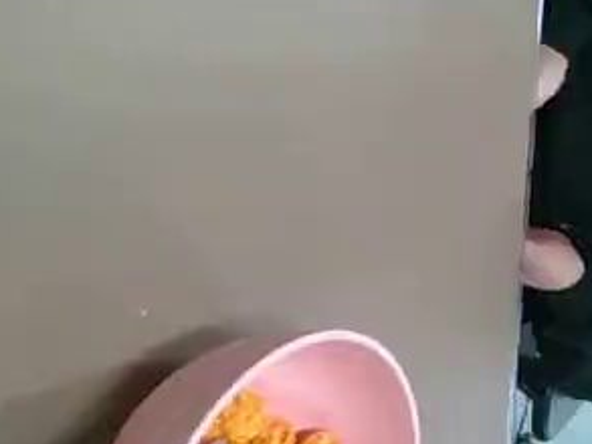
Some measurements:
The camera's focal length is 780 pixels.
Pixel (55, 440) is at a depth of 24.1cm.
The vector from pixel (289, 61) to pixel (29, 360) has a length of 14.3cm.
Measured in 3D, the distance from pixel (514, 122) to pixel (71, 212) is 30.7cm.
The segment joining pixel (494, 45) and pixel (263, 154) has a length of 19.6cm.
The camera's distance to pixel (289, 61) is greater than its distance to pixel (71, 212) by 6.6cm.
By my estimate, pixel (29, 360) is 23.2cm from the camera.
Weighing pixel (263, 154) against pixel (514, 122) for camera distance, the nearer is pixel (263, 154).
